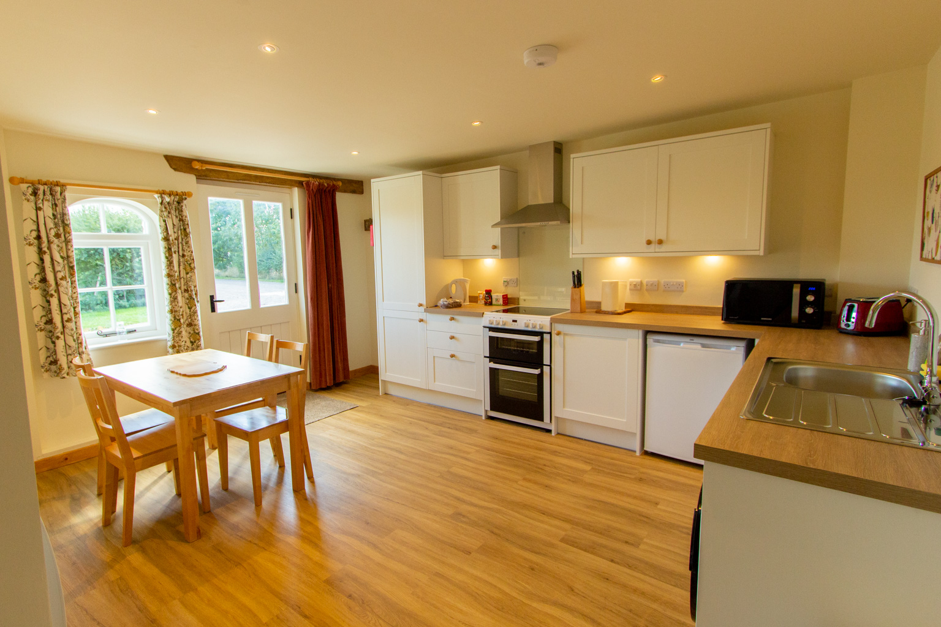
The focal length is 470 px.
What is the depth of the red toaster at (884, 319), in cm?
249.4
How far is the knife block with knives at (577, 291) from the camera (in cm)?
368.4
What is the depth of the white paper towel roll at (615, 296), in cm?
356.8
